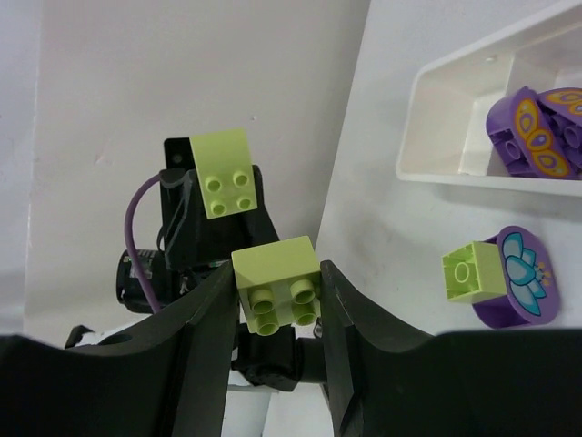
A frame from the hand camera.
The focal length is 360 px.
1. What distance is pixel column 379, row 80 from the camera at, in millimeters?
546
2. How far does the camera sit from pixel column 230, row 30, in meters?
0.667
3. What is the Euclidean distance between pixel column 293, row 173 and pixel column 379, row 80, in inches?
10.6
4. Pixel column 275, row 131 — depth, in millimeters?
725
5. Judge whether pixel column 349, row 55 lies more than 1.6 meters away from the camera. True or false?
false
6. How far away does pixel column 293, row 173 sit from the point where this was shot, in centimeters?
75.1
